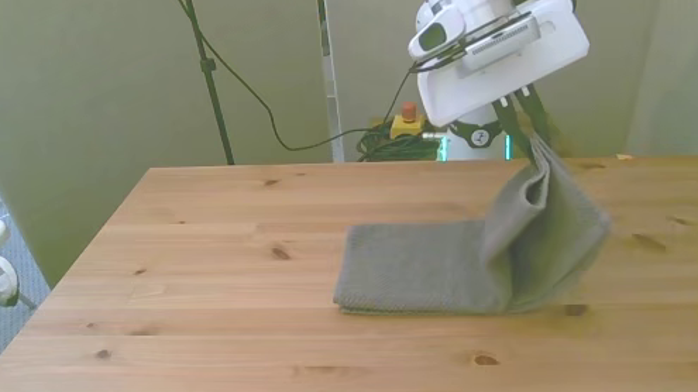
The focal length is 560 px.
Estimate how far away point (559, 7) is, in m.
0.61
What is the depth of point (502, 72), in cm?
62.9
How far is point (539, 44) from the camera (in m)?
0.62
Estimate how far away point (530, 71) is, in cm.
62.8
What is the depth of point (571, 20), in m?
0.62
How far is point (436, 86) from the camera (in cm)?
63.3
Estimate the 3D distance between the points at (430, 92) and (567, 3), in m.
0.18
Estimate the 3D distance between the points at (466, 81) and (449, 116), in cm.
4.4
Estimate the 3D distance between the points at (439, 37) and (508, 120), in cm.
12.5
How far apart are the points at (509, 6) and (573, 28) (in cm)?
7.8
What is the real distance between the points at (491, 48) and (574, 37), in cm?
9.2
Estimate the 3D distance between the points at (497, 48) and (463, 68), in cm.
4.3
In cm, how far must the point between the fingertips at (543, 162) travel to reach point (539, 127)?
4.5
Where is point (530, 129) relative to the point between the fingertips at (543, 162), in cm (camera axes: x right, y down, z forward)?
-1.9, -3.8, -1.7
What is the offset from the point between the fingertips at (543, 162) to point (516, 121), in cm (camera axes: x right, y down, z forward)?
-3.6, -4.6, -1.9
